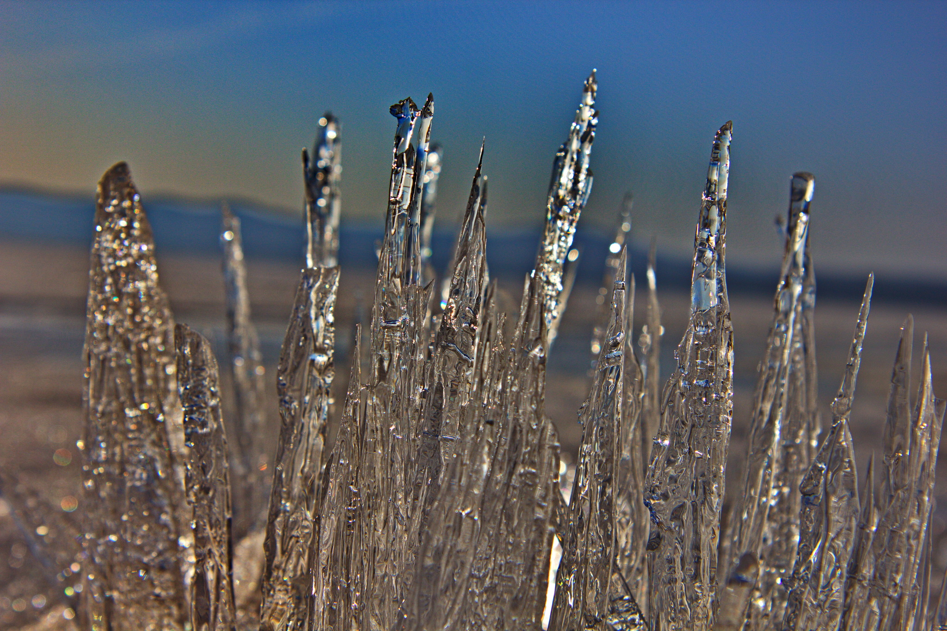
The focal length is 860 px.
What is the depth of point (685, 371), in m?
0.15
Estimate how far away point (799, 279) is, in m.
0.18
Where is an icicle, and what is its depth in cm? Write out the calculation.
Location: (454, 343)
Edges: (431, 499), (482, 150)
Span in the image = √((482 − 431)² + (499 − 150)²) = 353 px
Physical span ≈ 6.0 cm
Depth = focal length × physical span / span in the image = 860 × 6.0 / 353 = 14.6 cm
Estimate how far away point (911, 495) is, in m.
0.15
